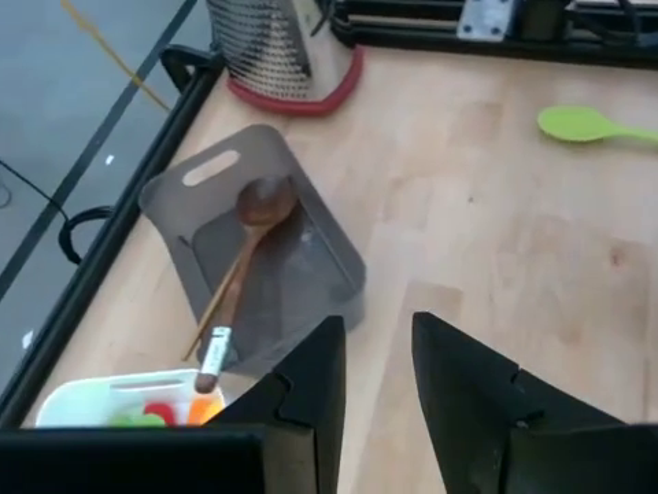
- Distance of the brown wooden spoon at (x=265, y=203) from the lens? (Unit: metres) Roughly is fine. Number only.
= 0.41
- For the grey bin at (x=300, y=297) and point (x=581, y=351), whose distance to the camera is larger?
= grey bin at (x=300, y=297)
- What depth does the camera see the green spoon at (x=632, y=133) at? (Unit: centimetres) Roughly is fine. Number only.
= 40
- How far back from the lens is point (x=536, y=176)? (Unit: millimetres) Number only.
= 412
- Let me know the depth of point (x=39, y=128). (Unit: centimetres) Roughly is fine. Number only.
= 188
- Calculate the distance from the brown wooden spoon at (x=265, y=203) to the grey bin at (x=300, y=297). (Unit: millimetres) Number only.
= 91
